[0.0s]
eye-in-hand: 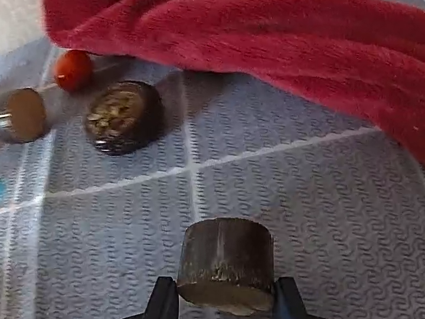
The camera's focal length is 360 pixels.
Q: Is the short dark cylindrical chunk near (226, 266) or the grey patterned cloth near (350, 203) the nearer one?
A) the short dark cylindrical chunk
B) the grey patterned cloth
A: A
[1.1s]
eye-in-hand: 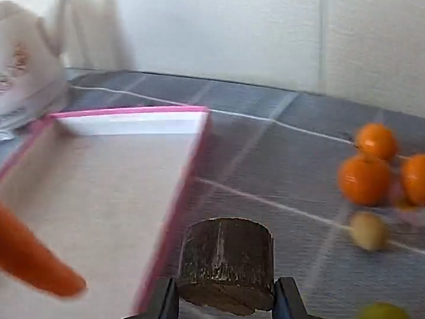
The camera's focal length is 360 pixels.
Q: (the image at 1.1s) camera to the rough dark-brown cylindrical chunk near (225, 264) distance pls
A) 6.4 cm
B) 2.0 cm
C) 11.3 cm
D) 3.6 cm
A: C
